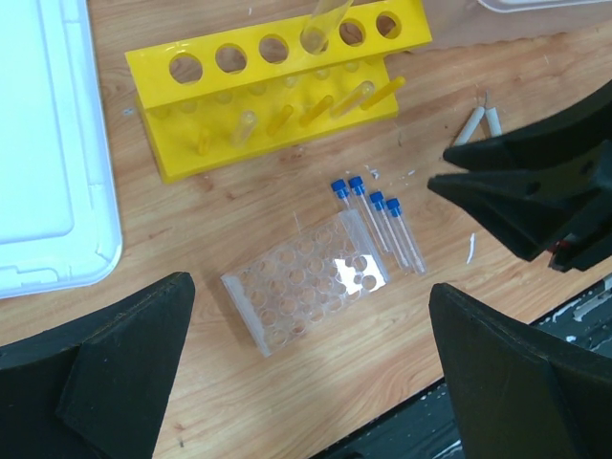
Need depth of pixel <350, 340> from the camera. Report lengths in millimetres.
about 403 millimetres
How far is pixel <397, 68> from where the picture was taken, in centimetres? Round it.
about 42 centimetres
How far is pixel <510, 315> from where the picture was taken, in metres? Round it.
about 0.45 metres
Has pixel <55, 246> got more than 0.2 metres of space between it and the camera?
yes
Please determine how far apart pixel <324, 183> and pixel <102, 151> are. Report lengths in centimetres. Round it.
about 19 centimetres
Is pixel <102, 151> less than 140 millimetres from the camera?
no
